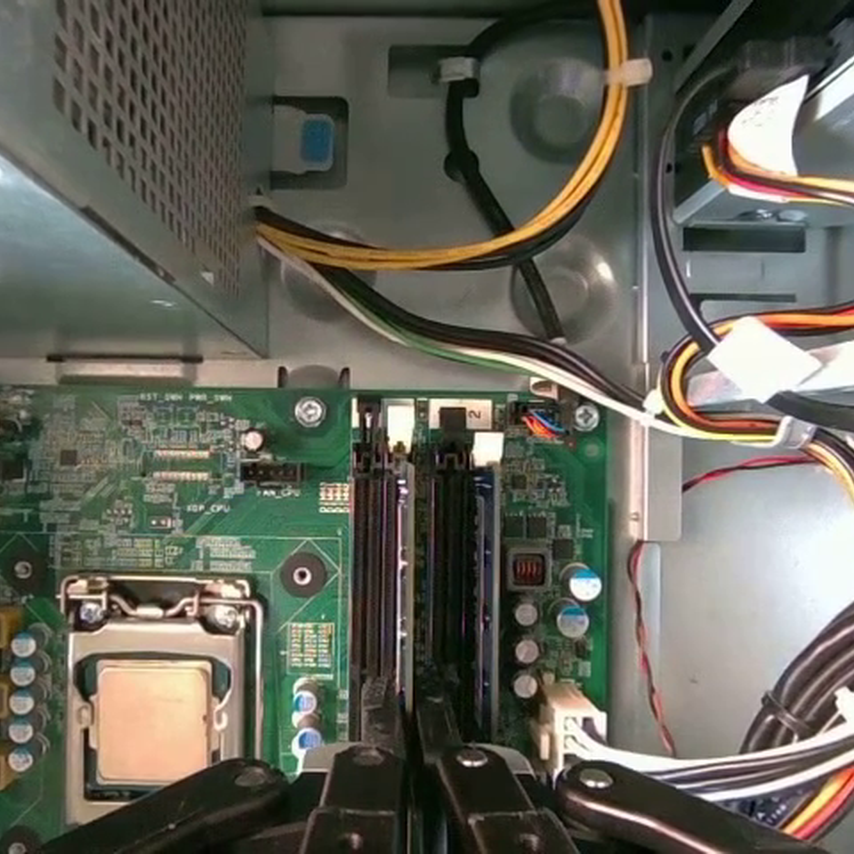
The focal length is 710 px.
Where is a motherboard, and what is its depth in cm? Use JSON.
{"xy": [75, 596], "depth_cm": 18.5}
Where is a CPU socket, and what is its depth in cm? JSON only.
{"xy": [162, 685], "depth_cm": 18.1}
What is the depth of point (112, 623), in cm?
18.2
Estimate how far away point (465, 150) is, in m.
0.20
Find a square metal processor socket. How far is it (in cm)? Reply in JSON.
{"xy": [152, 733], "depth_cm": 18.1}
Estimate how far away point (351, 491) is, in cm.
18.0
